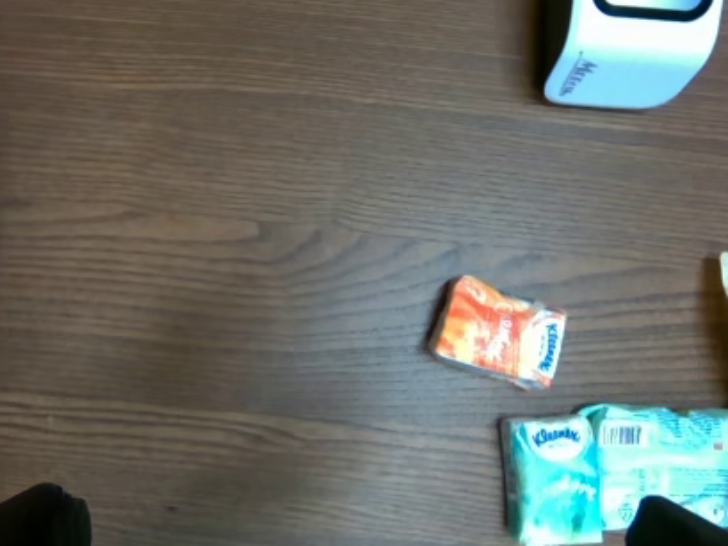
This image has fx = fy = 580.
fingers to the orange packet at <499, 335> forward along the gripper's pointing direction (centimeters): 24
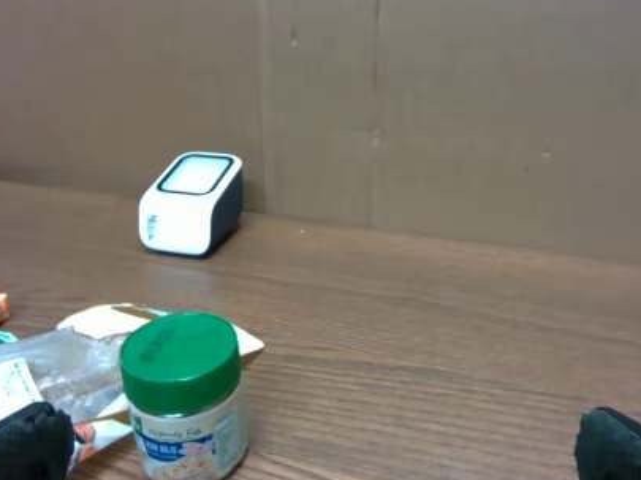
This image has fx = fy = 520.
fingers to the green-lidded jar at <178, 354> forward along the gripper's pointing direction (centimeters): 16
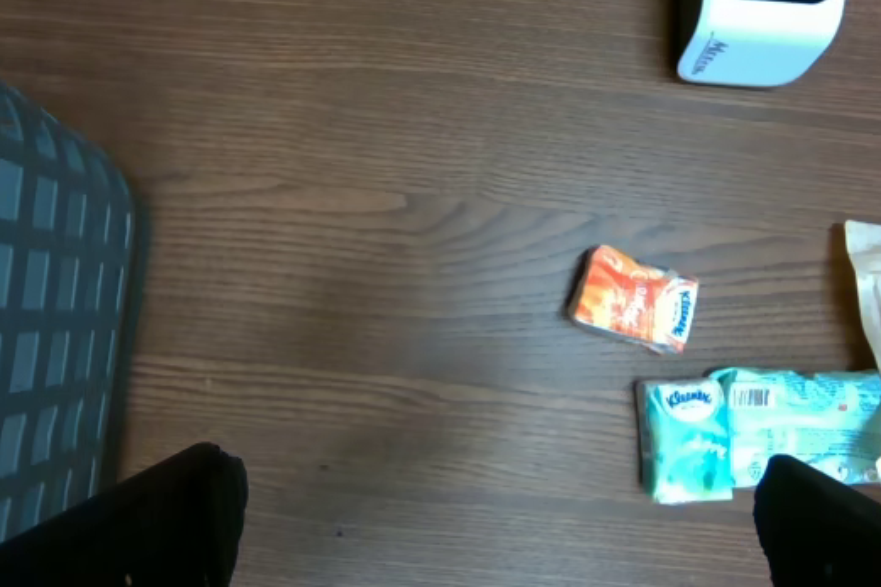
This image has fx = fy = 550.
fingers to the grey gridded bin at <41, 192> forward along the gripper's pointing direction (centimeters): 16
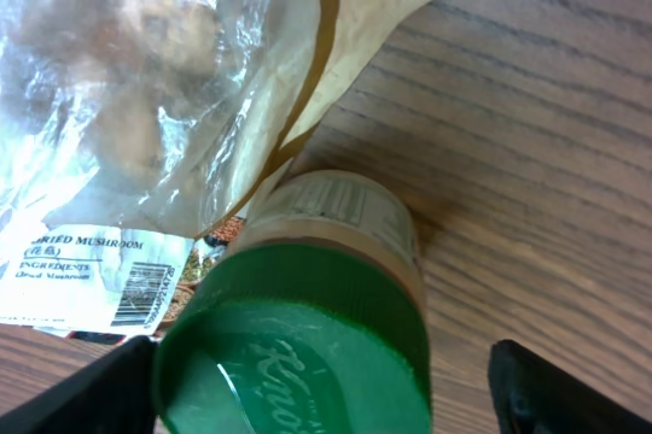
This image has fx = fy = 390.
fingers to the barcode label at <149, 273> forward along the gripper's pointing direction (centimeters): 4
